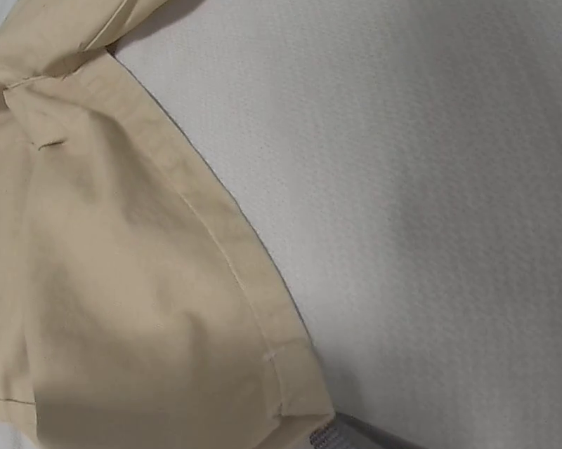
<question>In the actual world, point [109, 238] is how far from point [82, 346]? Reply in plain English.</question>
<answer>Between point [109, 238] and point [82, 346], the distance is 4.0 cm.</answer>
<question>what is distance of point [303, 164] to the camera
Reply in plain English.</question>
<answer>In this image, the depth of point [303, 164] is roughly 11.6 cm.</answer>
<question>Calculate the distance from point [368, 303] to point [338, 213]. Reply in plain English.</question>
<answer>The Euclidean distance from point [368, 303] to point [338, 213] measures 2.6 cm.</answer>
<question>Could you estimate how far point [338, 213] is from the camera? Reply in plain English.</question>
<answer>The distance between the lens and point [338, 213] is 10.8 cm.</answer>
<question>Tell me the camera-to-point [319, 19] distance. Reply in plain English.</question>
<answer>The z-distance from the camera to point [319, 19] is 12.3 cm.</answer>
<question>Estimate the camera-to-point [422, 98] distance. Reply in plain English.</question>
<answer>Relative to the camera, point [422, 98] sits at a depth of 10.3 cm.</answer>
